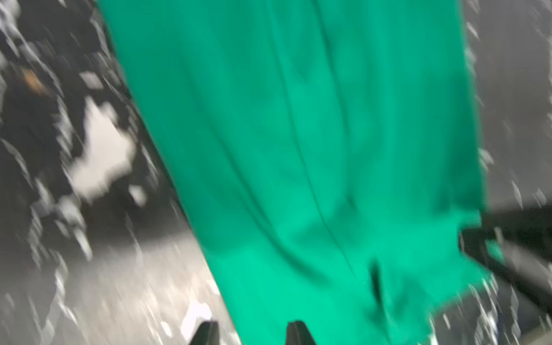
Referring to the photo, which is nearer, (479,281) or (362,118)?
(362,118)

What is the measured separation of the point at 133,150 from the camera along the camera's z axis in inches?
5.49

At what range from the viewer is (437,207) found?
0.212 m

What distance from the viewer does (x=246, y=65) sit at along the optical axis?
15.2 centimetres

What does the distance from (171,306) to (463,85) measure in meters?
0.232

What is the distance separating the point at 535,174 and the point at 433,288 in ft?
0.423

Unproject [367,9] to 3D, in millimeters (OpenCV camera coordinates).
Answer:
(53, -90, 176)

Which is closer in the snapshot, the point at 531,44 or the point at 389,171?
the point at 389,171

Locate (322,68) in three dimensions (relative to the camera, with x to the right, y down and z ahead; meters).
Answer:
(0.026, -0.055, 0.167)

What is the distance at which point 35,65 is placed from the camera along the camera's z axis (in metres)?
0.122

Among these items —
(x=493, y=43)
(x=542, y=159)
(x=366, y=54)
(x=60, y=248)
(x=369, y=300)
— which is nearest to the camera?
(x=60, y=248)

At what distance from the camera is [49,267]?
0.130m

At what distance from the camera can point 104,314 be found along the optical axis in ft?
0.461

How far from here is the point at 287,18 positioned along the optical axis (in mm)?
158

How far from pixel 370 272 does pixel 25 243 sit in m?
0.190

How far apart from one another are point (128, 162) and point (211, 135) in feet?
0.140

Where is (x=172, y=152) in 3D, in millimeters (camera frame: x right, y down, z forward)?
(-53, -10, 145)

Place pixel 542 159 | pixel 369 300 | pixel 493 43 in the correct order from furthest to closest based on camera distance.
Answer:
pixel 542 159 > pixel 493 43 > pixel 369 300

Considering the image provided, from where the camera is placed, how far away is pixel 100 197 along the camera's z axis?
0.445 feet

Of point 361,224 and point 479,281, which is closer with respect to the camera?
point 361,224

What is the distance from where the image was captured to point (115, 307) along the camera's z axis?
142 millimetres

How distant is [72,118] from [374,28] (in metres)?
0.170

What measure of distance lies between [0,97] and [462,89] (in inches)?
10.58
